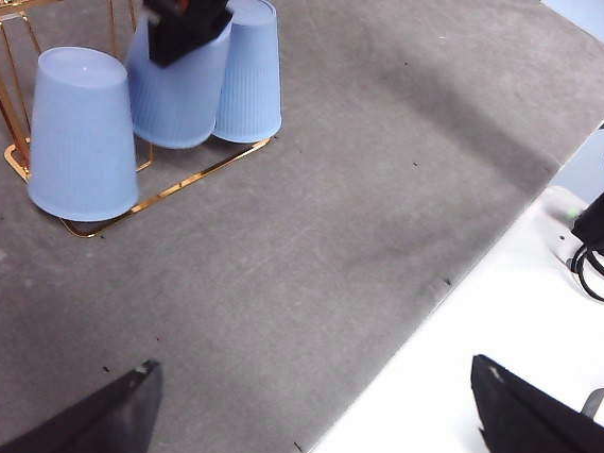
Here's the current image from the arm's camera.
From end to end, how long is the blue cup seen at [82, 149]? Measure in cm. Leave out the unit.
12.7
